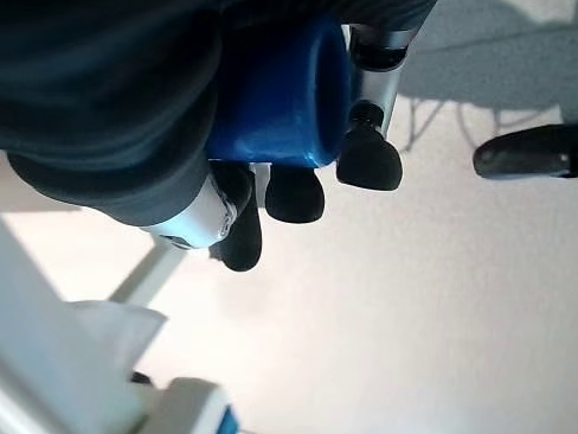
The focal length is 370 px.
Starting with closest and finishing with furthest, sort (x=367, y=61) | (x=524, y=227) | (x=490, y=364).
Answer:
1. (x=367, y=61)
2. (x=524, y=227)
3. (x=490, y=364)

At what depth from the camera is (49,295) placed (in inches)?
8.36

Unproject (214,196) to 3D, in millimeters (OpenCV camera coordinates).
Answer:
(-19, -5, 96)

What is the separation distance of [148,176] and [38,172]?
20mm

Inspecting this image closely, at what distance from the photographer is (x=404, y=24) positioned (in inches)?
3.97

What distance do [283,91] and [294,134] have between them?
0.01 meters

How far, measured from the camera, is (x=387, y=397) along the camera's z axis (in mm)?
927

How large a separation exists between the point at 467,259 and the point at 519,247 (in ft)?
0.25

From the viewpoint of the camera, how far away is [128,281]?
1.752ft

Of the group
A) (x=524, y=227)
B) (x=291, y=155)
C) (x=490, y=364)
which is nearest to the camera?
(x=291, y=155)

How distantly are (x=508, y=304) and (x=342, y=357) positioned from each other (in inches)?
14.32

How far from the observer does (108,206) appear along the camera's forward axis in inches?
2.89

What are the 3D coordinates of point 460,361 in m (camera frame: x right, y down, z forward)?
(0.350, 0.298, 0.806)

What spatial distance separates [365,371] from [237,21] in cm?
92.2

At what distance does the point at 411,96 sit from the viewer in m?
0.56

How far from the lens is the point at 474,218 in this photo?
0.64 meters

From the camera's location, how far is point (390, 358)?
0.85m

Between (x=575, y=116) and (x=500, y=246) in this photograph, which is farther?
(x=500, y=246)

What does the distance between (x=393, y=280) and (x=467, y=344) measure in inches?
8.17

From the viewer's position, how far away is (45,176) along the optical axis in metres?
0.07

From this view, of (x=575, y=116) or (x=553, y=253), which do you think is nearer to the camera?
(x=575, y=116)

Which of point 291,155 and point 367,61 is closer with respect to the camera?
point 291,155

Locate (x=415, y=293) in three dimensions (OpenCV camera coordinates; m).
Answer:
(0.238, 0.147, 0.739)
